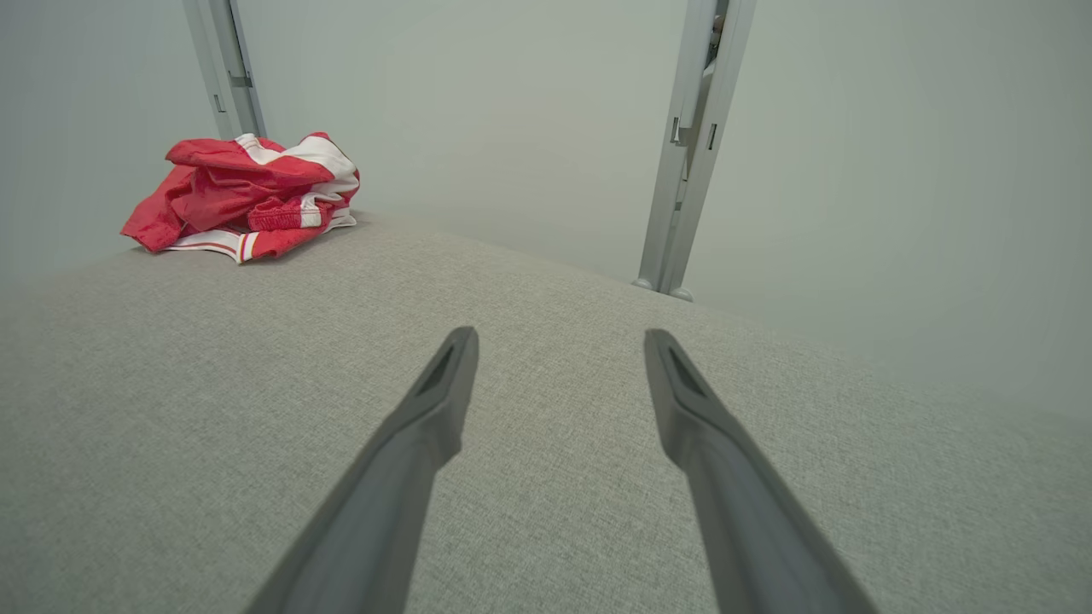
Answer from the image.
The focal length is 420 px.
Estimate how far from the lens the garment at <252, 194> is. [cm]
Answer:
Estimated at 42.6 cm.
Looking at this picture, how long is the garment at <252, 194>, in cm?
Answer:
close to 23.2 cm
